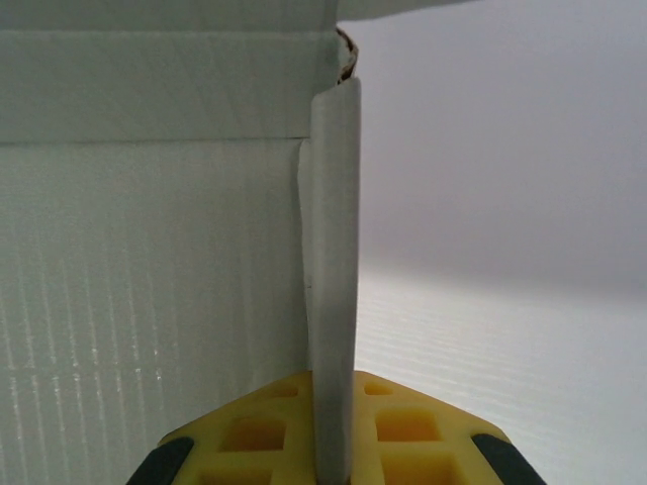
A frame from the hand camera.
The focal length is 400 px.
Operator: In this image, is point 597,335 over 400 mm away from the camera?
a: Yes b: No
Robot: b
Operator: distance from point 538,123 to point 594,196?
a: 41 mm b: 63 mm
Robot: a
Operator: does point 594,196 exceed 70 mm in distance from the camera
a: No b: Yes
Robot: b
